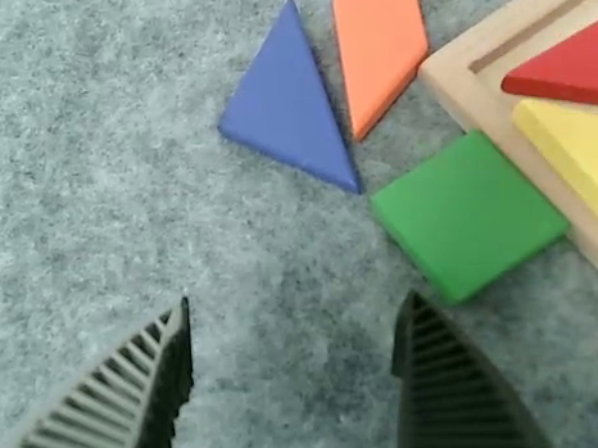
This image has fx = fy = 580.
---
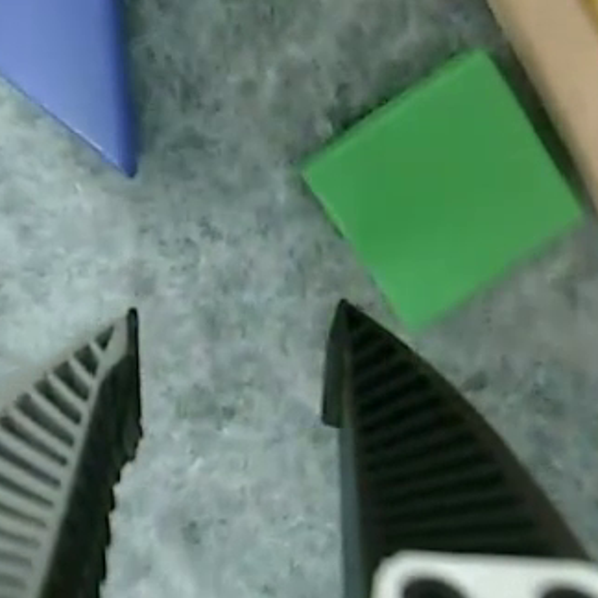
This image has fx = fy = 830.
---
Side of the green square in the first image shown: right.
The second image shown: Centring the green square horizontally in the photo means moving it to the left.
